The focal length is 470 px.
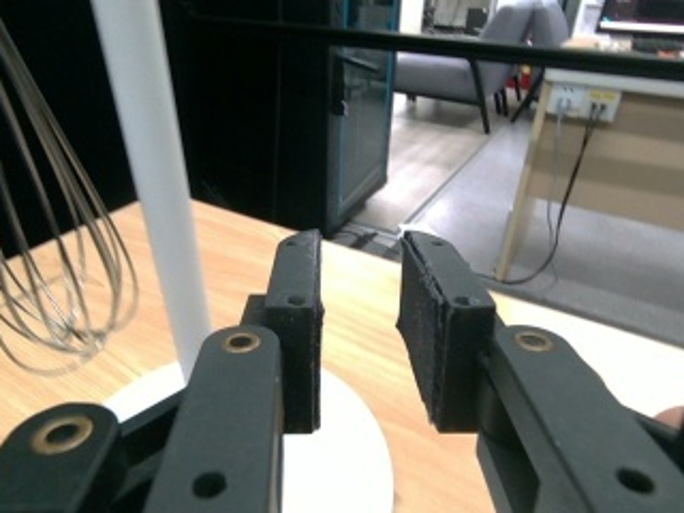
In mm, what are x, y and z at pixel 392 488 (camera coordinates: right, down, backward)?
(30, 140, -280)

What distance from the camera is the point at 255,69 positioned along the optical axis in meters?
1.373

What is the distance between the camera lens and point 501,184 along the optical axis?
238.6 cm

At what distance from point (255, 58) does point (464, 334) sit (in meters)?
1.438

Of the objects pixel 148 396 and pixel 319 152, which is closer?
pixel 148 396

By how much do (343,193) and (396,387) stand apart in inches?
61.29

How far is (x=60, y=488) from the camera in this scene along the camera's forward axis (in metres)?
0.048

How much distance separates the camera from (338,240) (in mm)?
1892

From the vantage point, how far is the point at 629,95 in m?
1.233

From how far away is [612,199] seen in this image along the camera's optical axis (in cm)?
137.5

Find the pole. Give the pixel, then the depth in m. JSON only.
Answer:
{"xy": [150, 161], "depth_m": 0.173}

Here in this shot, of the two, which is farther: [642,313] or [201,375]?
[642,313]

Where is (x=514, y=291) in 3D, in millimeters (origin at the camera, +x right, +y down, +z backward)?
(603, 123, -1638)

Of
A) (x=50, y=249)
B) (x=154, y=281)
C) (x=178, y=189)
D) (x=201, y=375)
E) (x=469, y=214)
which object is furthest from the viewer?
(x=469, y=214)

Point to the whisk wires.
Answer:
[43,246]

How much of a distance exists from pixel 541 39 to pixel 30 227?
2.887m

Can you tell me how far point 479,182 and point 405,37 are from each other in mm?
1495

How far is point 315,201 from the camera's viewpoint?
64.41 inches

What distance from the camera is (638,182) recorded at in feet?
4.338
